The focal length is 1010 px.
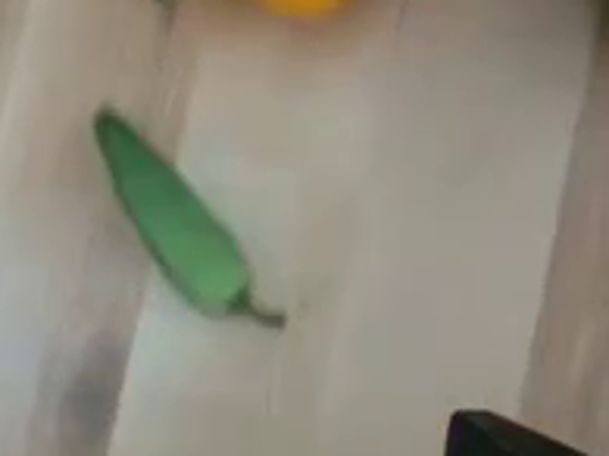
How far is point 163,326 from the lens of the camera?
23.4 cm

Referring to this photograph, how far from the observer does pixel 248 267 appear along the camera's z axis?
0.779ft

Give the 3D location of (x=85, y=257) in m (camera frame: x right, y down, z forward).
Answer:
(-0.052, 0.007, 0.235)

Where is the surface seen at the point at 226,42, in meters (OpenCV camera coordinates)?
(-0.020, -0.044, 0.246)

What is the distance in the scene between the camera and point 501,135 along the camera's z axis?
0.811ft

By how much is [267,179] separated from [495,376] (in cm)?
6.8

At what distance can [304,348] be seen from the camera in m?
0.236

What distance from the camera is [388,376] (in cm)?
23.7

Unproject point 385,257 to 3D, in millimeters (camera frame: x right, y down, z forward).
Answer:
(17, 7, 241)

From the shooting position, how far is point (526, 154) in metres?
0.247

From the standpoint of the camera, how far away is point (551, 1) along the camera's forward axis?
0.830 feet

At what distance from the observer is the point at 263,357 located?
0.772 ft

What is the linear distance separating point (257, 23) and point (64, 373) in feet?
0.311

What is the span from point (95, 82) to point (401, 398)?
0.103m

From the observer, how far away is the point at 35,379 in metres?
0.230
